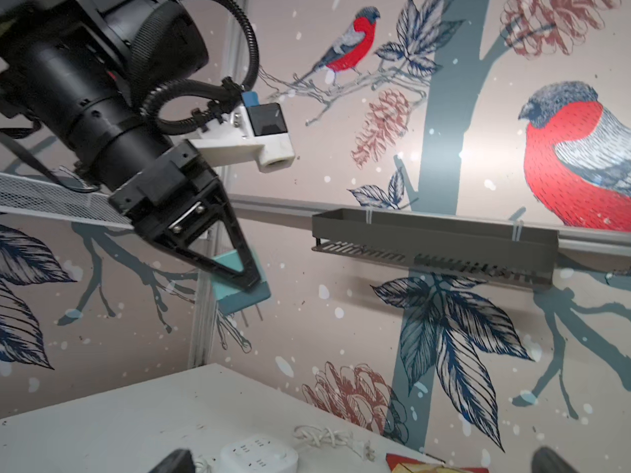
**Question:** The teal plug @ column 235, row 298 left or right of gripper?
**Answer:** left

**Question:** Would the fingertips move past the teal plug @ column 235, row 298 with the gripper advancing 11 cm? Reply YES or NO.
**Answer:** NO

